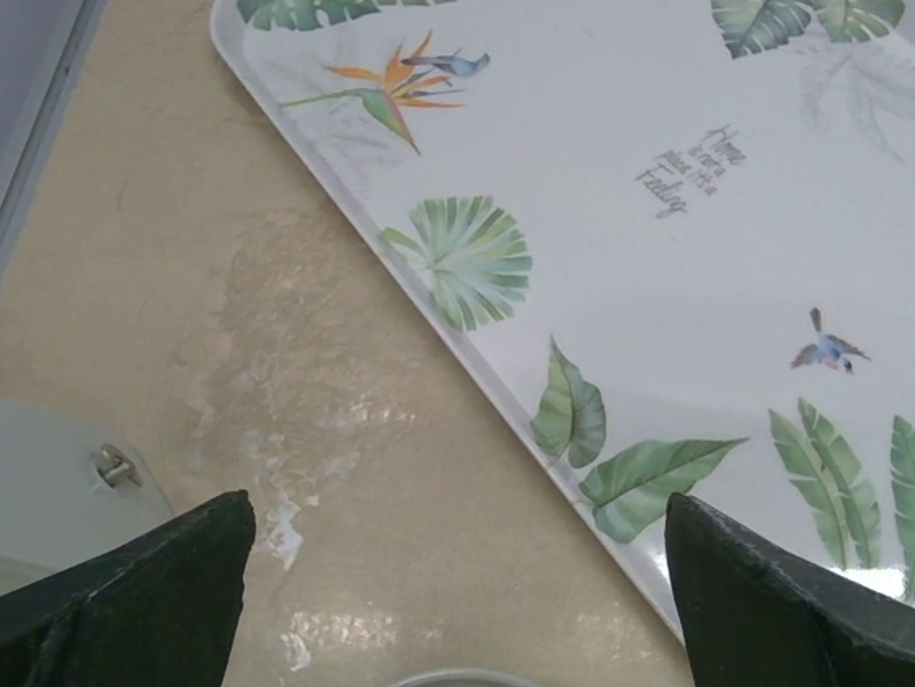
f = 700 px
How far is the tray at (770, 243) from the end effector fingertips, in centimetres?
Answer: 23.2 cm.
